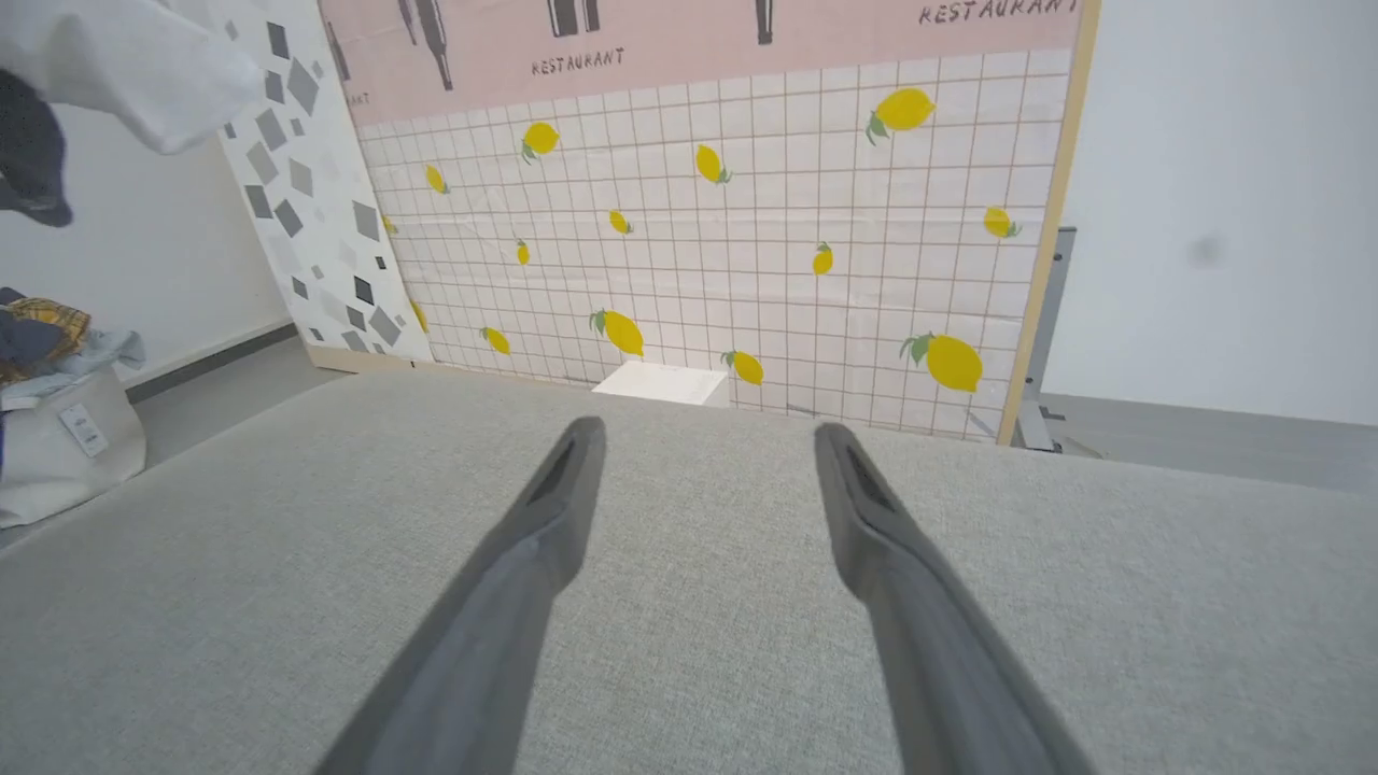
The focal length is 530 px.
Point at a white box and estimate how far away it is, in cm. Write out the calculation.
Location: (643, 380)
Edge pixels: (610, 376), (727, 390)
Apparent span = sqrt((727 - 610)**2 + (390 - 376)**2) = 118 px
True span ~ 23.3 cm
Depth = focal length * true span / apparent span = 530 * 23.3 / 118 = 104.7 cm
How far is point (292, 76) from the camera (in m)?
1.11
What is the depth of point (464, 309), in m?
1.23
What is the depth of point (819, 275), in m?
0.84
